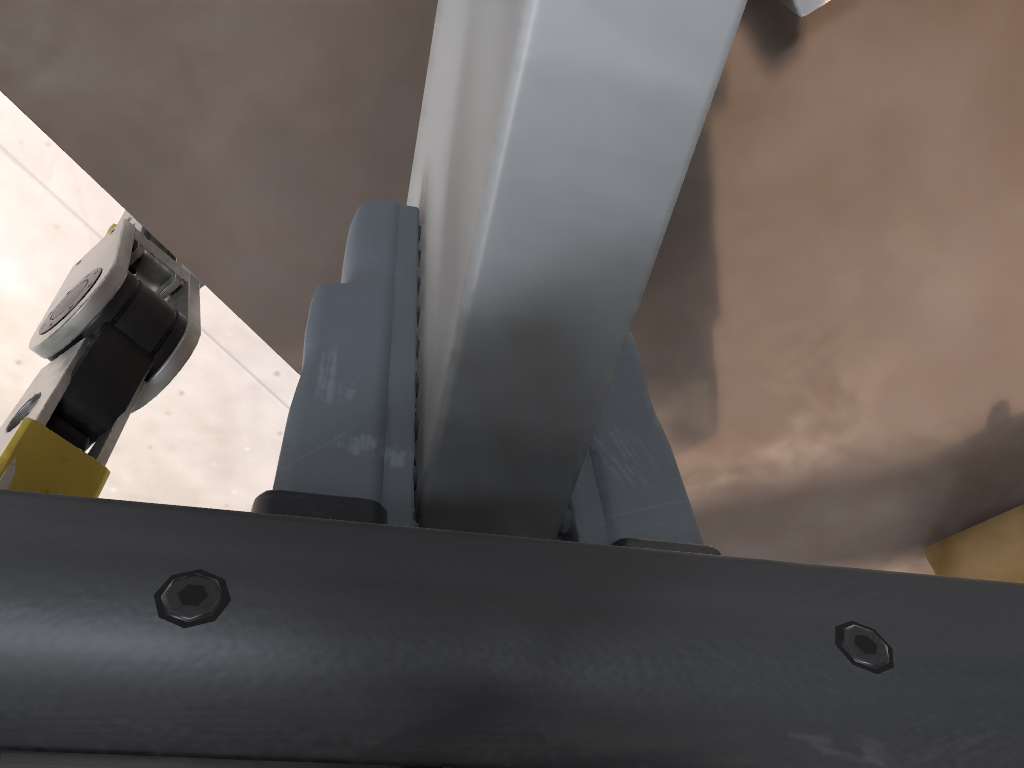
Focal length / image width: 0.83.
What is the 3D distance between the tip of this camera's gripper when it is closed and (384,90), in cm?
8.1

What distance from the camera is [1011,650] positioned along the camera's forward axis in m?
0.07

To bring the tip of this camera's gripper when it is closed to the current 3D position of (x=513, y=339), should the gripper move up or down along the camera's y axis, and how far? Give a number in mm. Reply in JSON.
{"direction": "down", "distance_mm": 17}

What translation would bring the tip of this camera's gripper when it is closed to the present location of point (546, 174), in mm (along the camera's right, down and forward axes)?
(12, 4, -83)

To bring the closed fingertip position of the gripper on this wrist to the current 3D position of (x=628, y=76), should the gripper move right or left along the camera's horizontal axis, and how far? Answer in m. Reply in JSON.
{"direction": "right", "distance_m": 0.018}

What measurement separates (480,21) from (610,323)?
3.6 cm

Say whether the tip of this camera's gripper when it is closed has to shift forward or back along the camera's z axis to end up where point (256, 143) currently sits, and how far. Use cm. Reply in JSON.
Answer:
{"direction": "forward", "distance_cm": 6.4}

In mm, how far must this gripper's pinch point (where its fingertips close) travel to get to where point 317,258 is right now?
97

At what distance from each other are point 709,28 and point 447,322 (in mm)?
36

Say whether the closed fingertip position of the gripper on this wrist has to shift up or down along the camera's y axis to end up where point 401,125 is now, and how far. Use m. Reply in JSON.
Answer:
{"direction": "up", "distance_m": 0.044}

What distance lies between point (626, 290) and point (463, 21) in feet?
0.18

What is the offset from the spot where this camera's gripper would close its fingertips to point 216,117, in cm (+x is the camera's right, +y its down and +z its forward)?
(-6.3, -4.4, 5.9)

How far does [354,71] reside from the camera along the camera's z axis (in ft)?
0.68

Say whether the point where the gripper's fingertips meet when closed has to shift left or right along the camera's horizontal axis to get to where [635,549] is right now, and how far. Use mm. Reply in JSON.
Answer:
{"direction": "right", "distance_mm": 19}

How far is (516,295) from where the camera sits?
7.4 centimetres

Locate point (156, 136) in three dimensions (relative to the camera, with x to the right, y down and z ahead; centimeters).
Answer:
(-8.8, -6.1, 21.2)

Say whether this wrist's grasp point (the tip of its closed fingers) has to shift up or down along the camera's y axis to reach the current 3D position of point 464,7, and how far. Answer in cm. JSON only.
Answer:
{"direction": "up", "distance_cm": 2.8}

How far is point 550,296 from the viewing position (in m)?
0.07

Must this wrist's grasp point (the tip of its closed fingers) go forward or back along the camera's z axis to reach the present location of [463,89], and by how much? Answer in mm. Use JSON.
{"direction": "back", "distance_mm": 53}

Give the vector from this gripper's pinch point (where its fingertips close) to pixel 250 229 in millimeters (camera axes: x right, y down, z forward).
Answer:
(-61, -20, 78)
